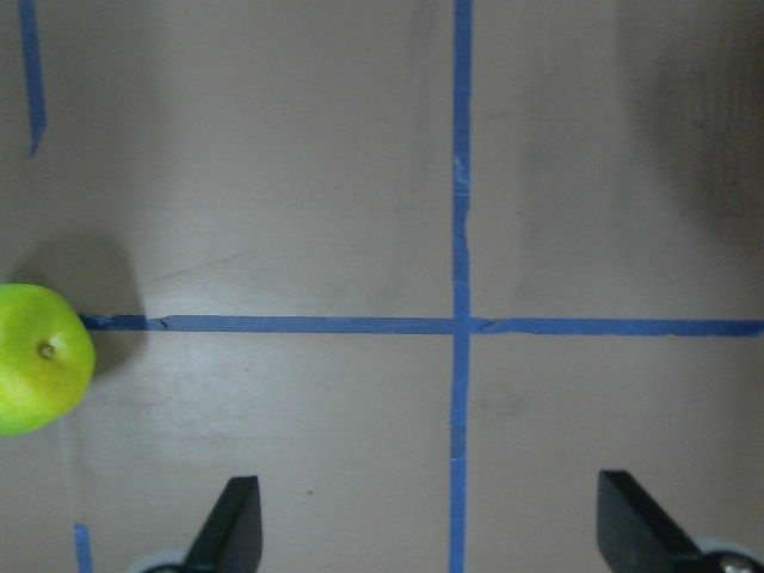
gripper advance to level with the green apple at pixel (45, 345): 4.8 inches
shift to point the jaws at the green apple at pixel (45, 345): left 7.2 inches, up 0.6 inches
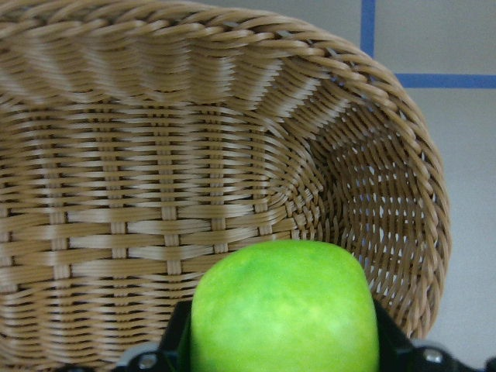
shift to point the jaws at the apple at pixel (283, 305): right 0.0 inches, up 0.6 inches
